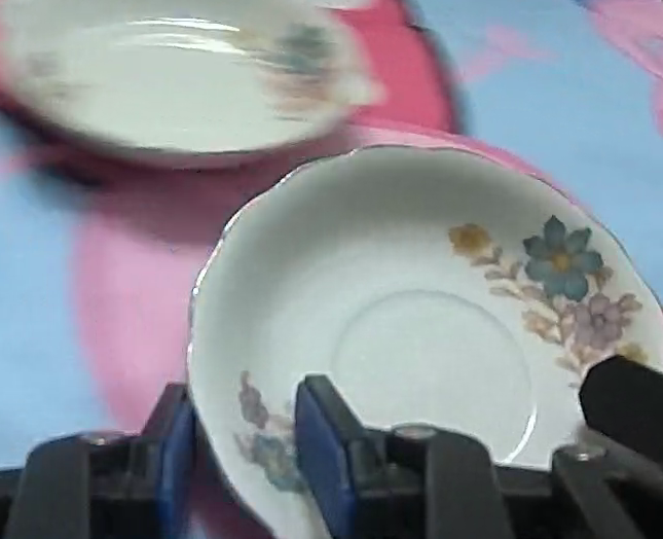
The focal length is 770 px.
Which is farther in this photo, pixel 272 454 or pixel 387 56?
pixel 387 56

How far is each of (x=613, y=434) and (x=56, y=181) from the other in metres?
0.164

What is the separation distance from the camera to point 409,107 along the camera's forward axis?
10.84 inches

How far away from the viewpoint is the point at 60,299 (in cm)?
18.5

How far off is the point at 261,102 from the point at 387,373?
118 millimetres

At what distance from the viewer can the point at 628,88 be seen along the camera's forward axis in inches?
13.19

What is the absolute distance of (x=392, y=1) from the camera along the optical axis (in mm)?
328

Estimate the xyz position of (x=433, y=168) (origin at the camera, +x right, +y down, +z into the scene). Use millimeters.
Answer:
(24, -24, 181)

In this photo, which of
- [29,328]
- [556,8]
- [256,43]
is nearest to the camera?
[29,328]

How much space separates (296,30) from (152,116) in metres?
0.065

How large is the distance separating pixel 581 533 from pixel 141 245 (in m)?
0.150

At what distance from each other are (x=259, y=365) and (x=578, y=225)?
0.084m

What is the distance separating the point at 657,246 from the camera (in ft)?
0.869

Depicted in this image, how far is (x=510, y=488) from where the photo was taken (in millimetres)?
100

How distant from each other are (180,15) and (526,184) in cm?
15.6

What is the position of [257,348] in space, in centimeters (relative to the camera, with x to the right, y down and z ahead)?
(-1.5, 1.7, 16.0)

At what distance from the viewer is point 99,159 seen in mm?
220

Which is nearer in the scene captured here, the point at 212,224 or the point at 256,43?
the point at 212,224

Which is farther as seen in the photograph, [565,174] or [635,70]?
[635,70]

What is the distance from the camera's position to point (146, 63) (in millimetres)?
254

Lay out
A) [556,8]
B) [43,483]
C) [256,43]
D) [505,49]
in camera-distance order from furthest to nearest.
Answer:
1. [556,8]
2. [505,49]
3. [256,43]
4. [43,483]

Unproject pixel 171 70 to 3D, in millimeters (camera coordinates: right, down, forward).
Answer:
(-55, -69, 256)

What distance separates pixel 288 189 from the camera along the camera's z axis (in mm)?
171
